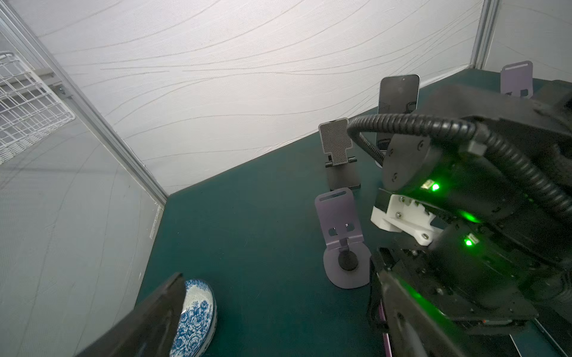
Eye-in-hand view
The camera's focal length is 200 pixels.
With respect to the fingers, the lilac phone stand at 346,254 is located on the right.
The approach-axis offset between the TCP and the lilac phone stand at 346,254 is 188 mm.
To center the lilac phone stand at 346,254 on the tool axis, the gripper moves 116 mm right and 191 mm down.
